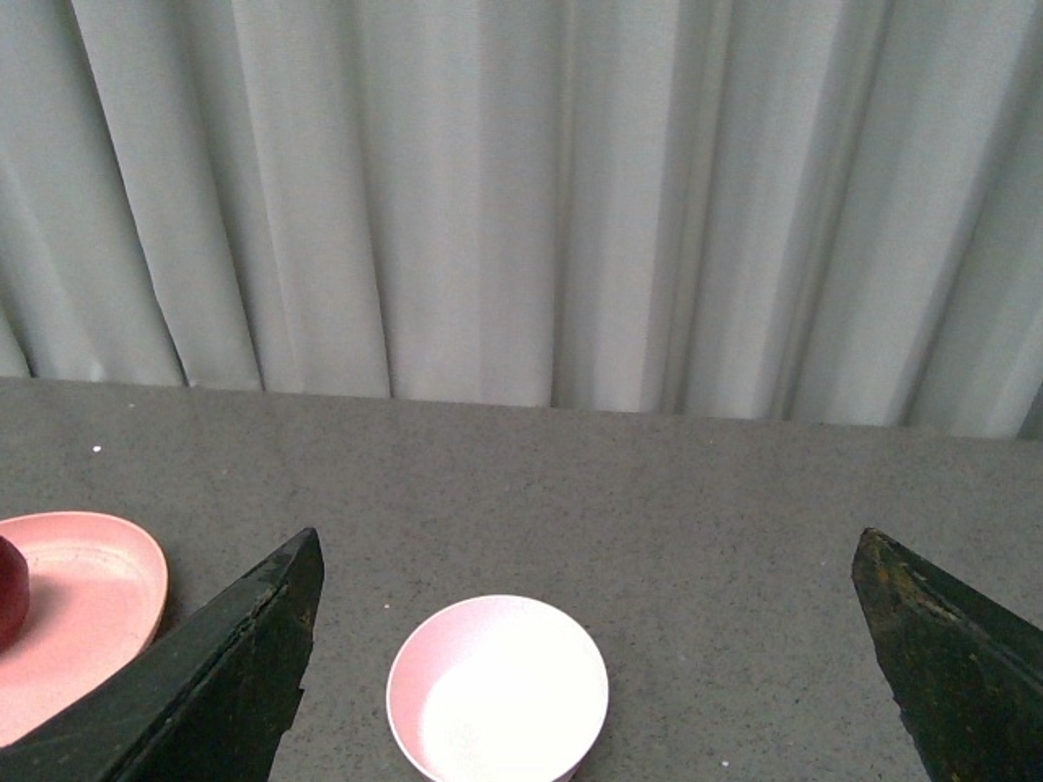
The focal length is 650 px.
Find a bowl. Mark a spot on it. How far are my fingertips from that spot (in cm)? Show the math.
Where the fingertips would meet: at (573, 544), depth ≈ 10.0 cm
Bowl: at (497, 688), depth ≈ 40.8 cm
Forward = object depth - fingertip depth = 40.8 - 10.0 = 30.8 cm
Right of the fingertips ≈ -2.3 cm
Down from the fingertips ≈ 16.0 cm
Straight-line distance = √(forward² + right² + down²) = √(30.8² + (-2.3)² + 16.0²) = 34.8 cm
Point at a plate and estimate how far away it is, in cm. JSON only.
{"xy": [90, 603], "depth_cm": 45.6}
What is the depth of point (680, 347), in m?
0.696
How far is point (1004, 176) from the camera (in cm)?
57.4
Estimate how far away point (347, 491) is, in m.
0.571
